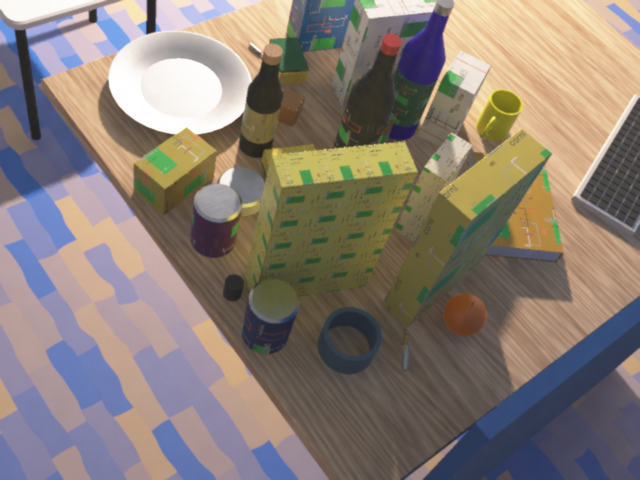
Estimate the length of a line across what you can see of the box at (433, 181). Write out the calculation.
Physical span ≈ 20.0 cm
Edges: (399, 233), (462, 139)
Span in pixels = √((462 − 399)² + (233 − 139)²) = 113 px
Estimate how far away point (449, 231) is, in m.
1.107
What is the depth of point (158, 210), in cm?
134.3
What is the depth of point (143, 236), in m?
2.305
